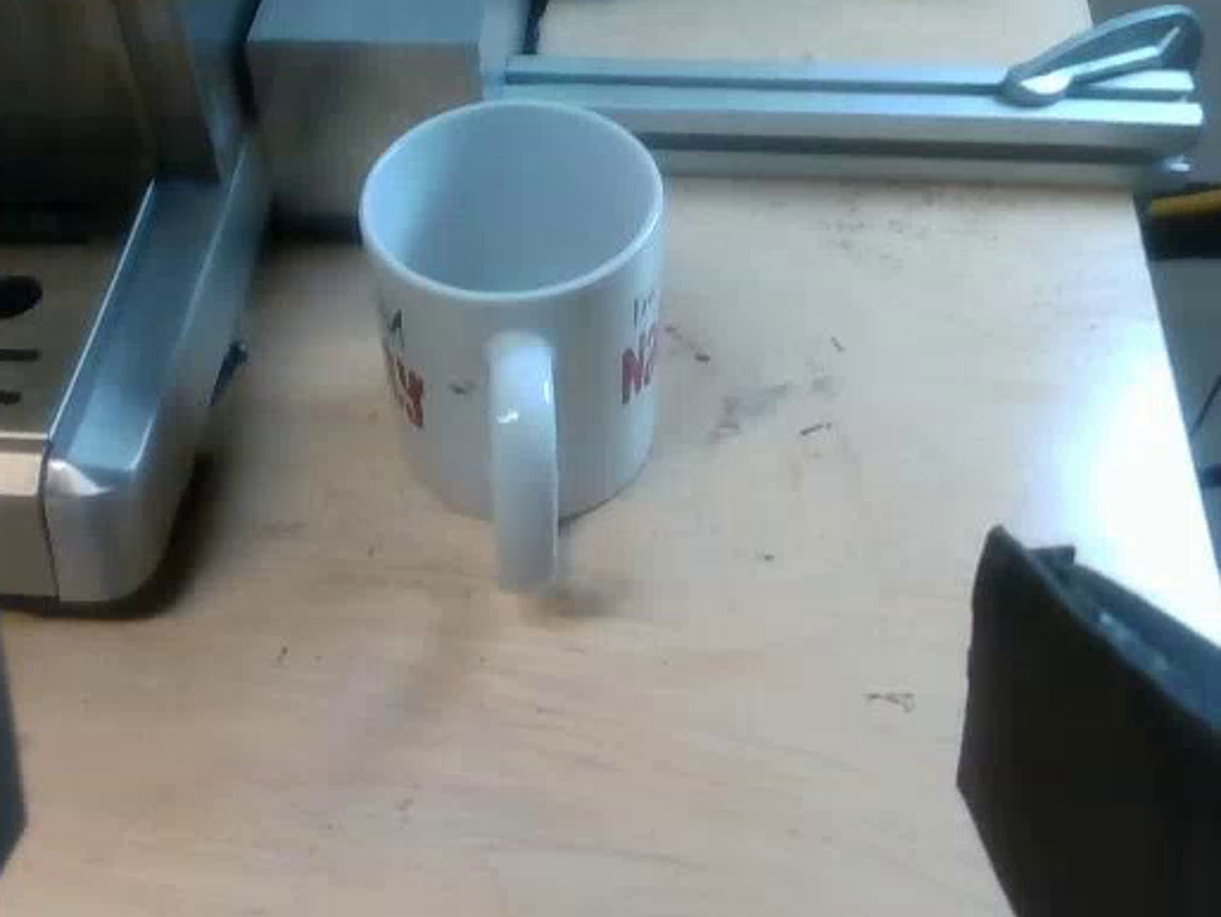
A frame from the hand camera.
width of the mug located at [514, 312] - 8cm.
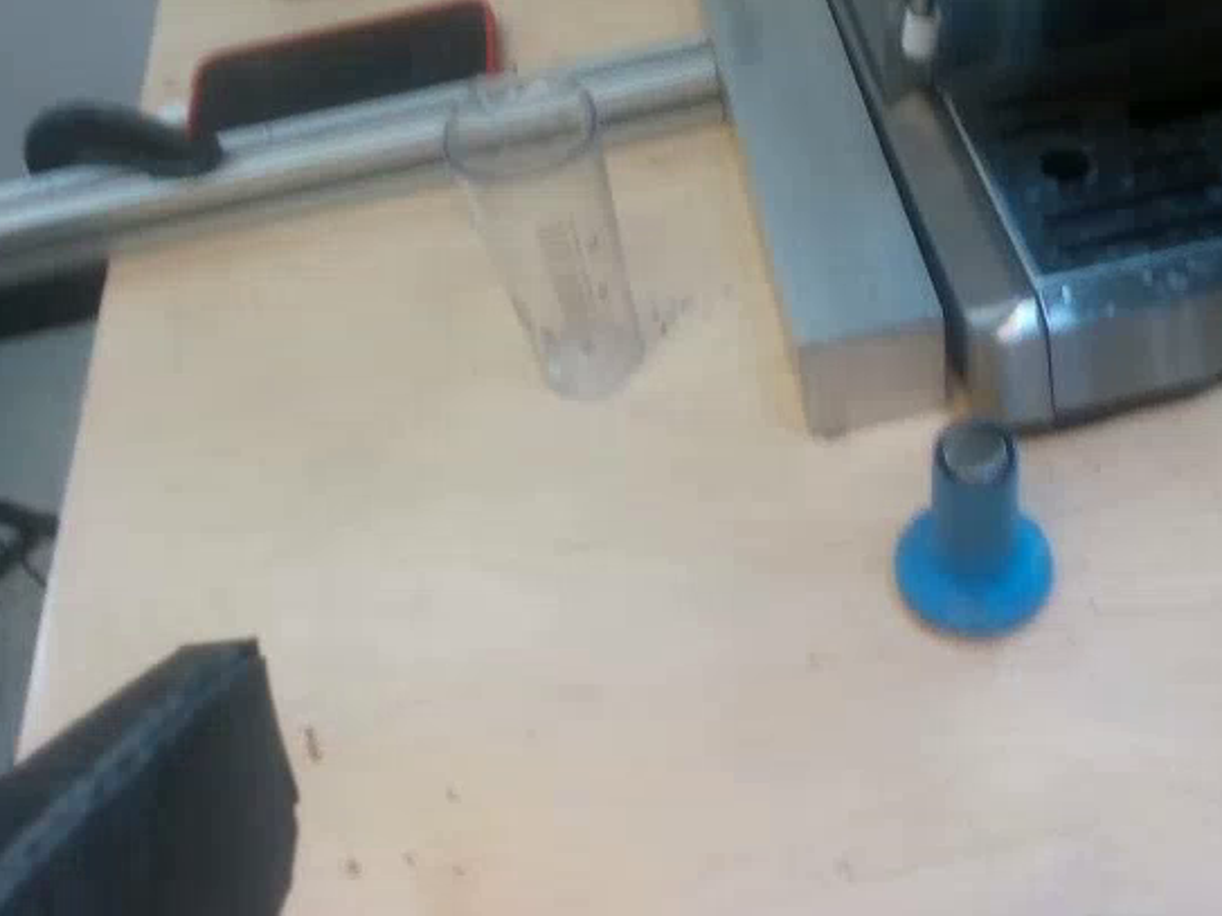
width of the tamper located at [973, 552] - 4cm.
